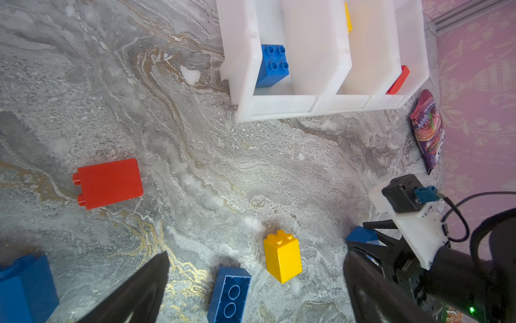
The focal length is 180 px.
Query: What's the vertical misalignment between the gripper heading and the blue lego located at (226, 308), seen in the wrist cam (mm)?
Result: 125 down
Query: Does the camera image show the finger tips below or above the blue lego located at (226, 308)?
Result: above
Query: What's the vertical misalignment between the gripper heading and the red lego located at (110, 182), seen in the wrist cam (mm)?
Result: 4 up
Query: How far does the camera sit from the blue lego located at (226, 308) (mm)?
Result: 186
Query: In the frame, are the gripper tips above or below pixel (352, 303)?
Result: above
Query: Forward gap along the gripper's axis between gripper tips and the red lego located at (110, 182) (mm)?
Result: 65
